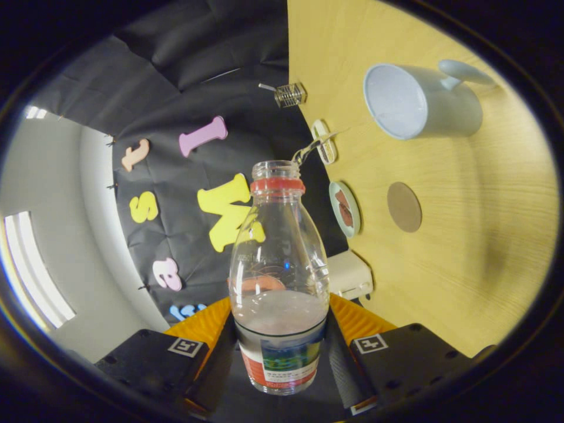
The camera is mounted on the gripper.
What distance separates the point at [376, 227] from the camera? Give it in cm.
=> 42.5cm.
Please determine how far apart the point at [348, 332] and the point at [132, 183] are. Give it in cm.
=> 139.1cm.
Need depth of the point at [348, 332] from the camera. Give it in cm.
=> 7.8cm.
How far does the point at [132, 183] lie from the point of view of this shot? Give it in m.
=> 0.976m.
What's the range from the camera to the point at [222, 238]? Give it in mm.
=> 906mm.
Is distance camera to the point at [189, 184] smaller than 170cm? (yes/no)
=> Yes.
